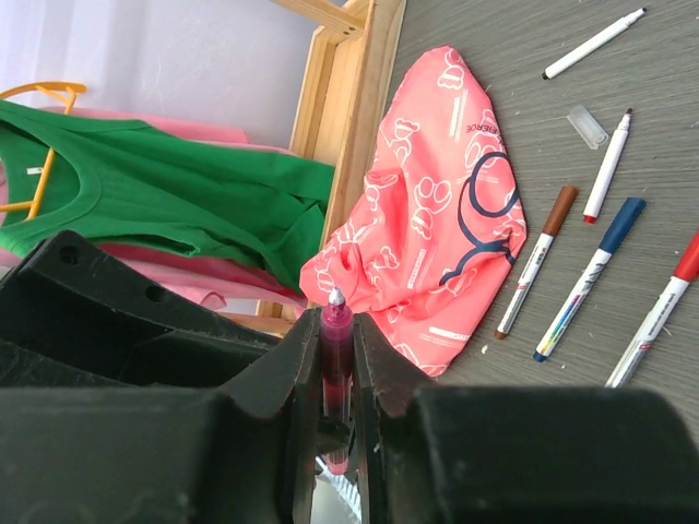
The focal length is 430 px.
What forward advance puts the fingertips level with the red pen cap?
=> 85 millimeters
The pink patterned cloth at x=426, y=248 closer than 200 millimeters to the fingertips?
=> No
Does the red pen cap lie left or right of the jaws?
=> Right
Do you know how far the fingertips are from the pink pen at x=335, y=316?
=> 32 millimeters
